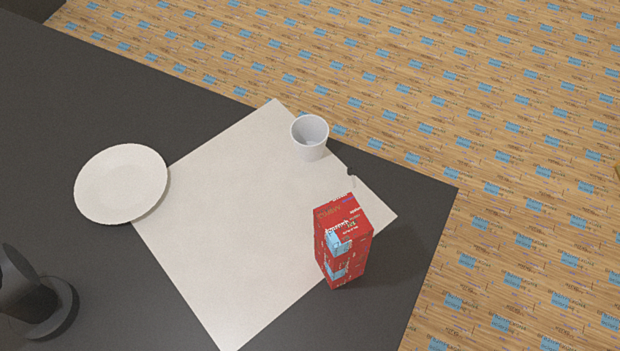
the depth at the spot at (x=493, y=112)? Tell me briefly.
Estimated at 187.0 centimeters.

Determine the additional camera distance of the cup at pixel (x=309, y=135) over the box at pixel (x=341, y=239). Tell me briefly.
About 33.3 centimeters further away.

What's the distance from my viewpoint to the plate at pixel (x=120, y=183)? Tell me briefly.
That's 98.3 centimeters.

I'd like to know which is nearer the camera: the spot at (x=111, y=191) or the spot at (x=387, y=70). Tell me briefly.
The closer one is the spot at (x=111, y=191).

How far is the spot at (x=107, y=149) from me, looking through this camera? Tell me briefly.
Depth: 100.5 centimeters.

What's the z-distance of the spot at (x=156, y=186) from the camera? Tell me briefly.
The spot at (x=156, y=186) sits about 96.8 centimeters away.

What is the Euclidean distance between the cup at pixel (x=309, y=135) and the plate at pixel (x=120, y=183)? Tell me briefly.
I'd say 41.8 centimeters.

